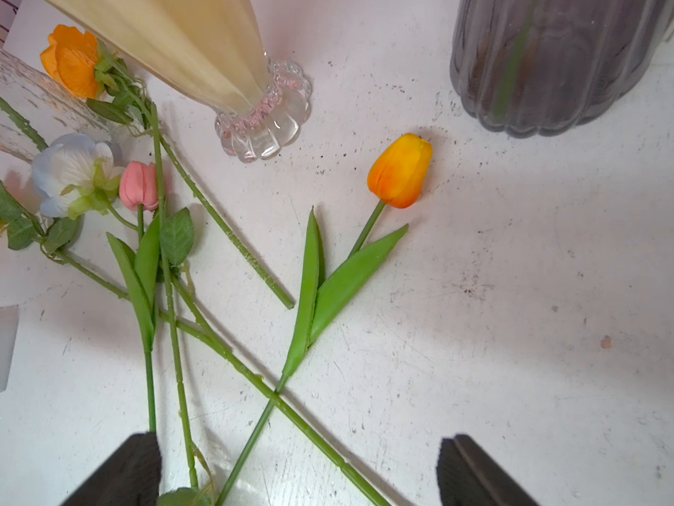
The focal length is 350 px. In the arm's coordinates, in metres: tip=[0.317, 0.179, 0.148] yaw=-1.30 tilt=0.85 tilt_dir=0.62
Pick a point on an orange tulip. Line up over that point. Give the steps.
Orange tulip: at (397, 173)
Where the gripper would land: (389, 413)
Offset right in the image ≈ 0.019 m
Offset up in the image ≈ 0.136 m
Image right, in the arm's axes = (cos(yaw), sin(yaw)) = (cos(-1.30), sin(-1.30)) = (0.267, -0.964)
Image up, in the arm's axes = (-sin(yaw), cos(yaw)) = (0.964, 0.267)
Move = offset right × image right + offset up × image up = 0.019 × (0.267, -0.964) + 0.136 × (0.964, 0.267) = (0.136, 0.018) m
Goal = tip + move = (0.317, 0.179) + (0.136, 0.018) = (0.453, 0.197) m
Distance to move = √(0.136² + 0.018²) = 0.137 m
Already lined up (within 0.02 m)? 0.137 ≥ 0.02, so no
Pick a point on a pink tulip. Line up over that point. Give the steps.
Pink tulip: at (139, 193)
Where the gripper would land: (389, 413)
Offset right in the image ≈ -0.207 m
Offset up in the image ≈ 0.167 m
Image right, in the arm's axes = (cos(yaw), sin(yaw)) = (cos(-1.30), sin(-1.30)) = (0.267, -0.964)
Image up, in the arm's axes = (-sin(yaw), cos(yaw)) = (0.964, 0.267)
Move = offset right × image right + offset up × image up = -0.207 × (0.267, -0.964) + 0.167 × (0.964, 0.267) = (0.106, 0.244) m
Goal = tip + move = (0.317, 0.179) + (0.106, 0.244) = (0.423, 0.423) m
Distance to move = √(0.106² + 0.244²) = 0.266 m
Already lined up (within 0.02 m)? 0.266 ≥ 0.02, so no
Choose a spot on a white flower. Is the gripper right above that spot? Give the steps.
White flower: at (76, 175)
Where the gripper would land: (389, 413)
Offset right in the image ≈ -0.263 m
Offset up in the image ≈ 0.184 m
Image right, in the arm's axes = (cos(yaw), sin(yaw)) = (cos(-1.30), sin(-1.30)) = (0.267, -0.964)
Image up, in the arm's axes = (-sin(yaw), cos(yaw)) = (0.964, 0.267)
Move = offset right × image right + offset up × image up = -0.263 × (0.267, -0.964) + 0.184 × (0.964, 0.267) = (0.107, 0.303) m
Goal = tip + move = (0.317, 0.179) + (0.107, 0.303) = (0.424, 0.482) m
Distance to move = √(0.107² + 0.303²) = 0.321 m
Lined up (within 0.02 m)? 0.321 ≥ 0.02, so no
